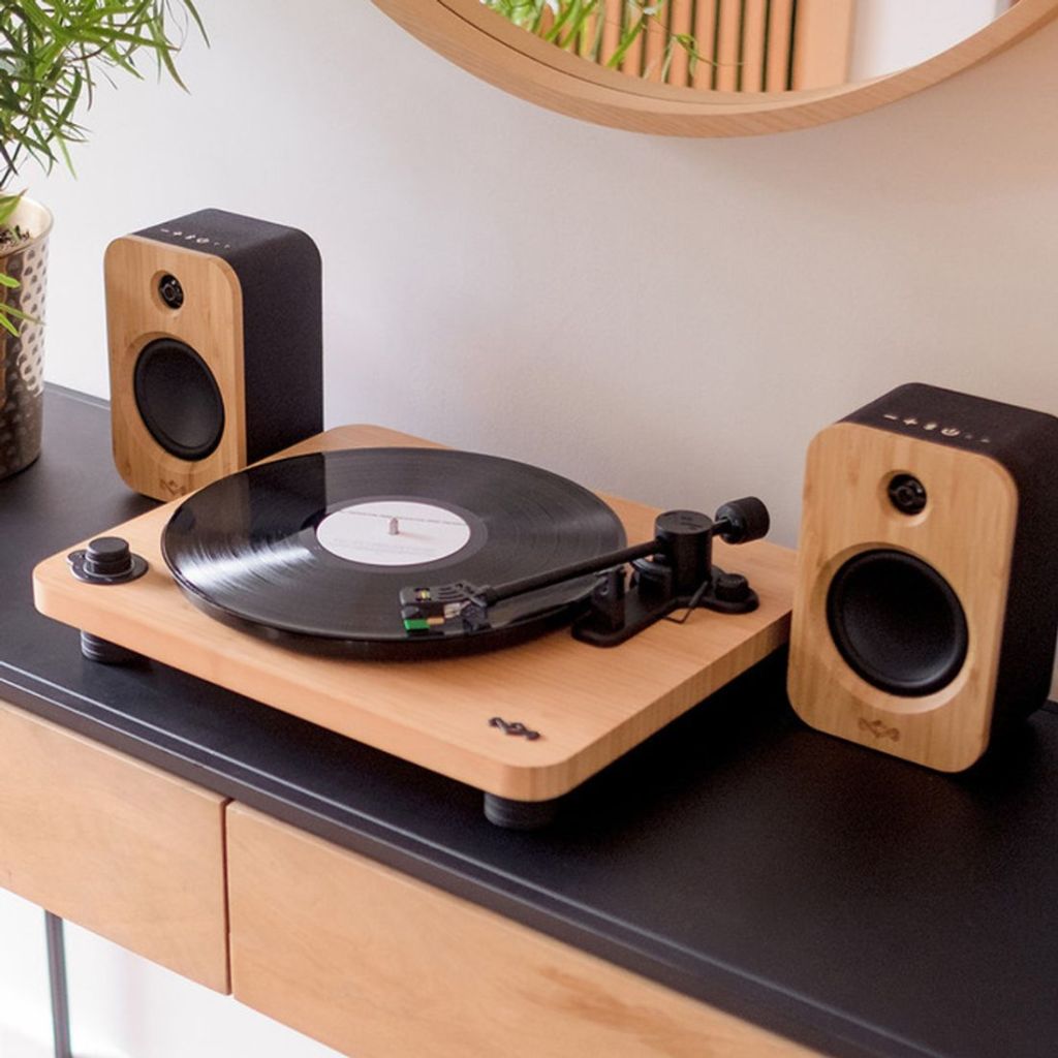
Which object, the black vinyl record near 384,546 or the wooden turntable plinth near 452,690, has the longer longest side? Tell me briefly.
I think the wooden turntable plinth.
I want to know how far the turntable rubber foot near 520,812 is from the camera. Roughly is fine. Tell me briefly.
The depth is 5 feet.
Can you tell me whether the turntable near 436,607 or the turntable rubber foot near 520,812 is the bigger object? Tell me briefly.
The turntable, at its longest.
